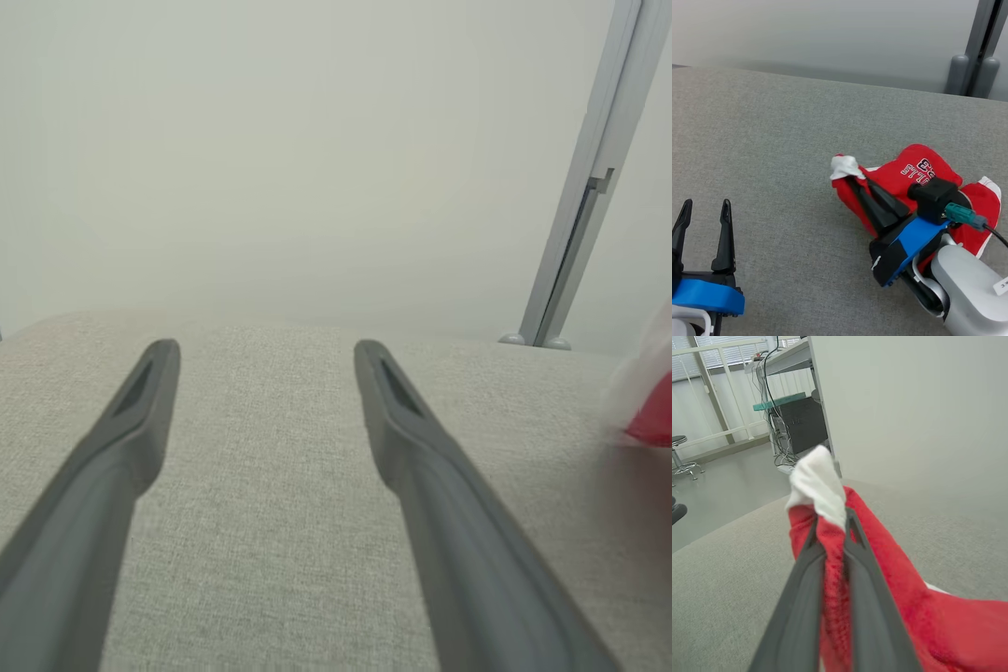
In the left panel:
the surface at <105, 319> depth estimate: 462 mm
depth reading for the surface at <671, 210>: 676 mm
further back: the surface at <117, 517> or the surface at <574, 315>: the surface at <574, 315>
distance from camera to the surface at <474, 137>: 641 mm
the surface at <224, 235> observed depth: 729 mm
